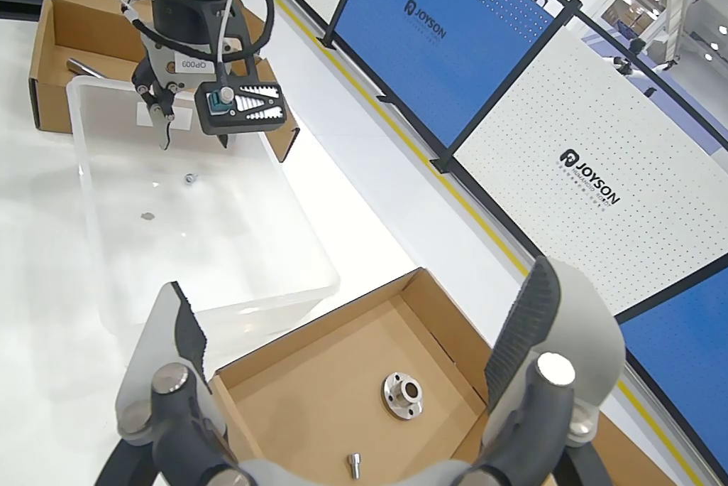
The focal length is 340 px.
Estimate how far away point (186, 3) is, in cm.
26.7
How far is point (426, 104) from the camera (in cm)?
144.1
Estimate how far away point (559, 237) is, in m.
1.301
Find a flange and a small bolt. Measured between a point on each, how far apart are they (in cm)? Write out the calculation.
Flange: at (402, 395), depth ≈ 37.2 cm
Small bolt: at (356, 465), depth ≈ 31.3 cm
Gap in the image plane ≈ 6.1 cm
Depth gap = 37.2 - 31.3 = 5.9 cm
Distance = √(gap in the image plane² + depth gap²) = √(6.1² + 5.9²) = 8.5 cm
